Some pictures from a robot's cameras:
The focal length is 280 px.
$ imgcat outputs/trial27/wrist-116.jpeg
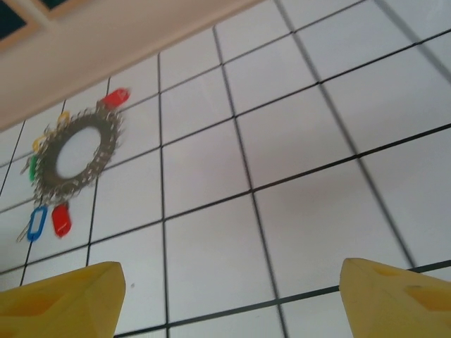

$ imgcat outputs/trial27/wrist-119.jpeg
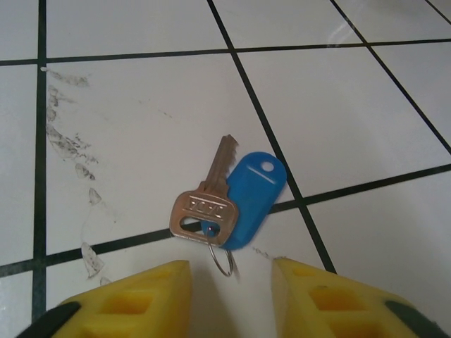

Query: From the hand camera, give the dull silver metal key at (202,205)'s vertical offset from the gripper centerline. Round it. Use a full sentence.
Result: In tool coordinates, the vertical delta from the gripper's pointing axis to the dull silver metal key at (202,205) is 0.01 meters up.
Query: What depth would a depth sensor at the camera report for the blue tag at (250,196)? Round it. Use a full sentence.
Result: In this image, the depth of the blue tag at (250,196) is roughly 0.12 meters.
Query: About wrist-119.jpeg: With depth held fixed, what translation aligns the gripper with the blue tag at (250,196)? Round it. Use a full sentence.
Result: To line the gripper up with the blue tag at (250,196), it should move 0.01 meters to the right and 0.01 meters up.
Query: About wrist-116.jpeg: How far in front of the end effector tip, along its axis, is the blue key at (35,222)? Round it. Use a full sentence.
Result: The fingertips would draw level with the blue key at (35,222) after a forward move of 0.23 meters.
